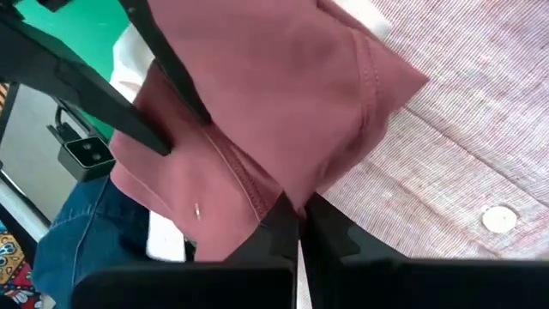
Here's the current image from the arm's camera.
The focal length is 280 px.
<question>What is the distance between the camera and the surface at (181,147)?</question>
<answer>Approx. 0.131 m</answer>
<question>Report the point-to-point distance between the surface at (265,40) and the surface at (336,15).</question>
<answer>Approx. 0.032 m</answer>
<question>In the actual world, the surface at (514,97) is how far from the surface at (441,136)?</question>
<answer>Approx. 0.030 m</answer>
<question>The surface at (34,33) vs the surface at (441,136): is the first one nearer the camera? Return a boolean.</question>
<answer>True</answer>
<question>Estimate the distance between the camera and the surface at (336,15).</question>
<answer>Approx. 0.111 m</answer>
